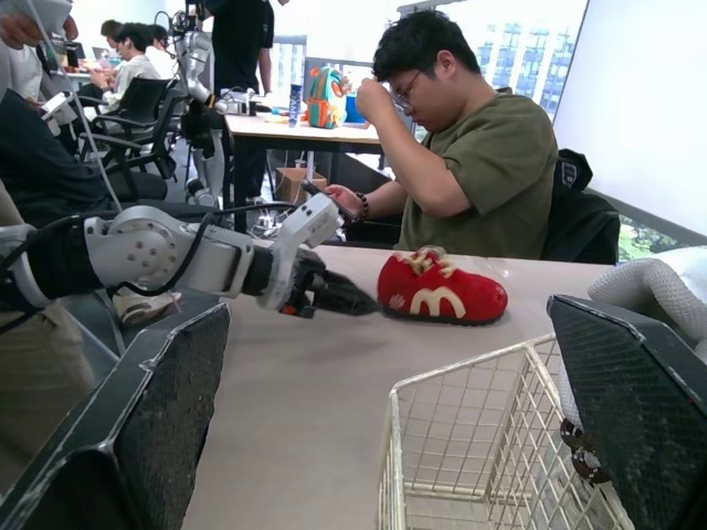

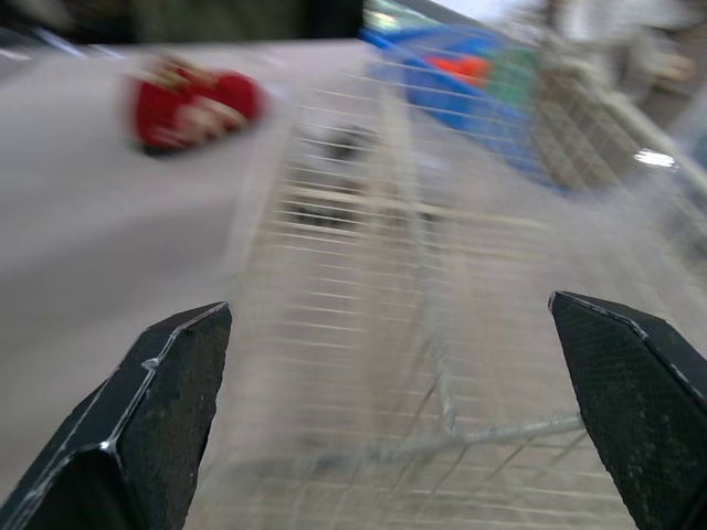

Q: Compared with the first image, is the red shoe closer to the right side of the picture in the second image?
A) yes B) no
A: B)
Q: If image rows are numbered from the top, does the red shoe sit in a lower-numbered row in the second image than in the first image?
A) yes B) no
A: A)
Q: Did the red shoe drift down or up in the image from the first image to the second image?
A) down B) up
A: B)
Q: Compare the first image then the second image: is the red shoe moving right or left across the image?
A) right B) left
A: B)
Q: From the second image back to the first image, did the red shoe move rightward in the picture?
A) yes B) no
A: A)
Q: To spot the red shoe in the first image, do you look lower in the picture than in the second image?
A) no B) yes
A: B)
